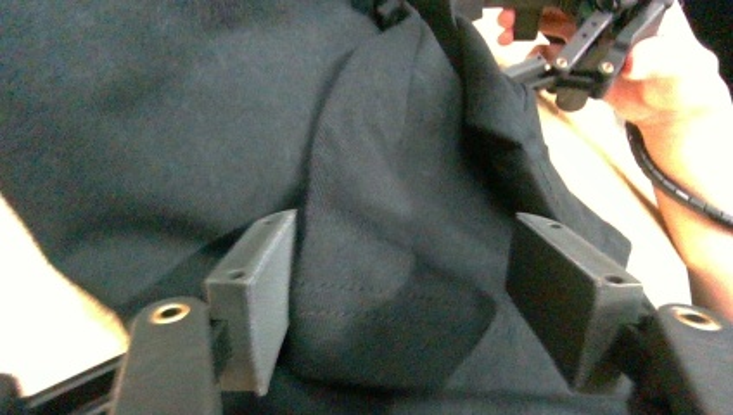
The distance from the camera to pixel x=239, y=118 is 5.0 inches.
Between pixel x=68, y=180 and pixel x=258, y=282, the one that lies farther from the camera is pixel x=68, y=180.
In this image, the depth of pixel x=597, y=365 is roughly 2.9 inches.
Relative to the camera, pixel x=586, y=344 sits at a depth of 2.8 inches.
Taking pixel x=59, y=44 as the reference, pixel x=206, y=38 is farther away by 1.0 inches.
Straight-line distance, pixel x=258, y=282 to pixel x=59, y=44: 3.8 inches.
